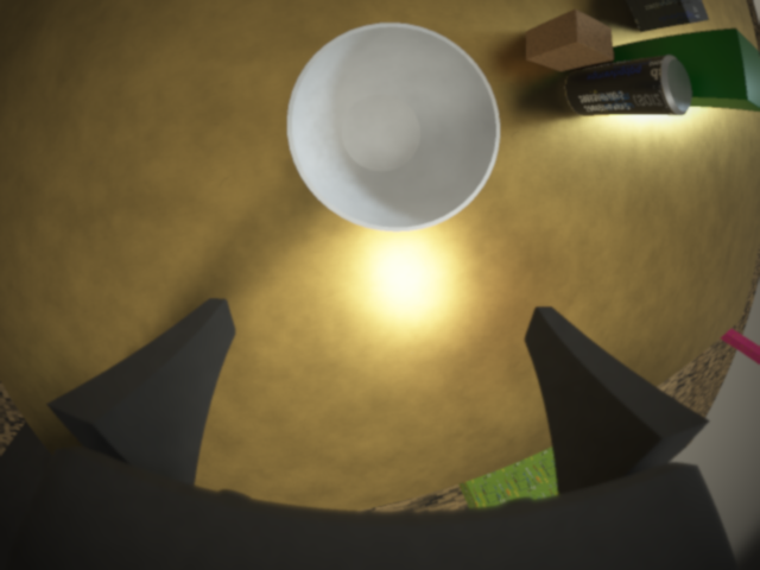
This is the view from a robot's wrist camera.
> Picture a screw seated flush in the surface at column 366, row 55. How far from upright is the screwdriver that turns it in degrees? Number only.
63
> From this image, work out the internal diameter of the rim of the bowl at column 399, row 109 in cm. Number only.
14
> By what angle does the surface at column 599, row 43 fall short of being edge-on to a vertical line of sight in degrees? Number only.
89
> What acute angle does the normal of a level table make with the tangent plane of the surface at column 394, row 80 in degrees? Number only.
41
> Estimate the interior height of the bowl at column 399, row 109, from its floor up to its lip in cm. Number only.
7
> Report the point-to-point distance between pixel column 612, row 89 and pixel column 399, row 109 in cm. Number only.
20
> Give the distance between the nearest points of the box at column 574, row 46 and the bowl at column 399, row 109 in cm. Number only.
10
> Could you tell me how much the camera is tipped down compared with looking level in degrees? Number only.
66
